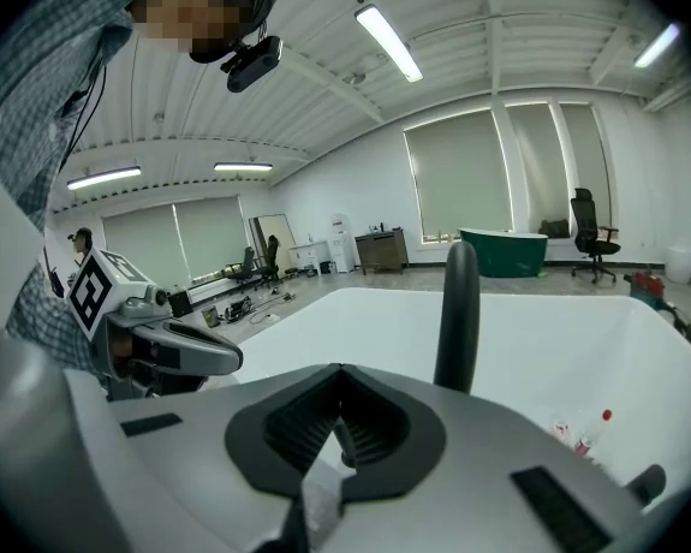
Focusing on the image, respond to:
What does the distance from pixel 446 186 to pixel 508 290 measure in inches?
77.97

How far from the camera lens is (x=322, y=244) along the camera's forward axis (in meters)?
4.359

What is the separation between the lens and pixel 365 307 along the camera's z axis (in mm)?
953

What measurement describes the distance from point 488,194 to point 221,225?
5.881 metres

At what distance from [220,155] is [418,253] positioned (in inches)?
169.47

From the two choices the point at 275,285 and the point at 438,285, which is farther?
the point at 275,285

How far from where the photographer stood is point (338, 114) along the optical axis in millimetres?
2415

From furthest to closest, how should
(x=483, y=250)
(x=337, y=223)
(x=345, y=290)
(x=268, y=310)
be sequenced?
(x=337, y=223), (x=268, y=310), (x=483, y=250), (x=345, y=290)

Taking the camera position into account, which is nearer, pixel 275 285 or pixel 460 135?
pixel 460 135

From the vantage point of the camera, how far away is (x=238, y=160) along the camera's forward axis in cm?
313.0

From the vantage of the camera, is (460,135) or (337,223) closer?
(460,135)

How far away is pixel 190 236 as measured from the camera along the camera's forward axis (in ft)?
11.657

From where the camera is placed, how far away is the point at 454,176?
8.308 ft

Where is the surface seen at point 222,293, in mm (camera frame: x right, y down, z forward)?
(-3115, 458, 4042)

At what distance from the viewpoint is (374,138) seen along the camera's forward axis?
2.951 metres

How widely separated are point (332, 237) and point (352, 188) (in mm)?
1161

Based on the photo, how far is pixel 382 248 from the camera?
314.0cm

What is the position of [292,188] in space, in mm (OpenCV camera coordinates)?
(-1427, -2392, 4455)

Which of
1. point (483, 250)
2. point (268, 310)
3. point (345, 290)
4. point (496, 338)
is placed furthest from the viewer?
point (268, 310)

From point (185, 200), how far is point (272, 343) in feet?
16.126

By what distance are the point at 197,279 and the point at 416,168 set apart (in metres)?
5.471

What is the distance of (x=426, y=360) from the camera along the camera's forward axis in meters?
0.799

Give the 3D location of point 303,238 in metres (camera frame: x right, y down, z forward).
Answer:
(-1.165, -1.051, 4.846)
